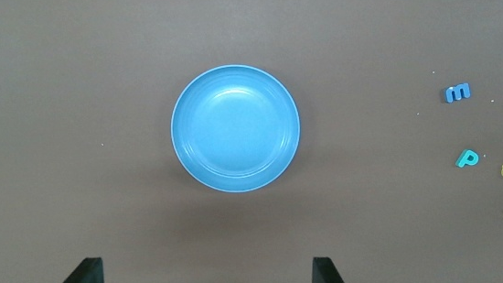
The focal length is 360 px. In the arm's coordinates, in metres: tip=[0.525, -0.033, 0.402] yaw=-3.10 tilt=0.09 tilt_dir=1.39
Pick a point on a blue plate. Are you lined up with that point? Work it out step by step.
Blue plate: at (235, 120)
Where the gripper would land: (229, 127)
Offset right in the image ≈ 0.009 m
Offset up in the image ≈ 0.011 m
Image right, in the arm's axes = (cos(yaw), sin(yaw)) = (cos(-3.10), sin(-3.10)) = (-0.999, -0.042)
Image up, in the arm's axes = (-sin(yaw), cos(yaw)) = (0.042, -0.999)
Move = offset right · image right + offset up · image up = 0.009 · (-0.999, -0.042) + 0.011 · (0.042, -0.999) = (-0.009, -0.011) m
New position = tip + move = (0.525, -0.033) + (-0.009, -0.011) = (0.516, -0.044) m
Length of the move = √((-0.009)² + (-0.011)²) = 0.014 m
Lined up (within 0.02 m)? 0.014 < 0.02, so yes
